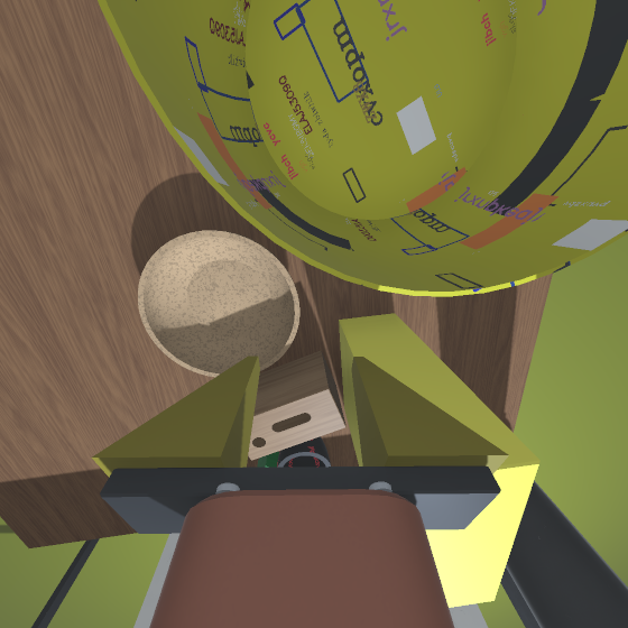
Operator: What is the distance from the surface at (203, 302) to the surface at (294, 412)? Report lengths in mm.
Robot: 114
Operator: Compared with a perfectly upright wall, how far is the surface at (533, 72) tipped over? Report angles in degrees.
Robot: 26
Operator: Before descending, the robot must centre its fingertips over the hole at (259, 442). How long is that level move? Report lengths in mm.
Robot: 116
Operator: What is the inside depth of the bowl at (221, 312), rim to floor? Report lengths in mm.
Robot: 26
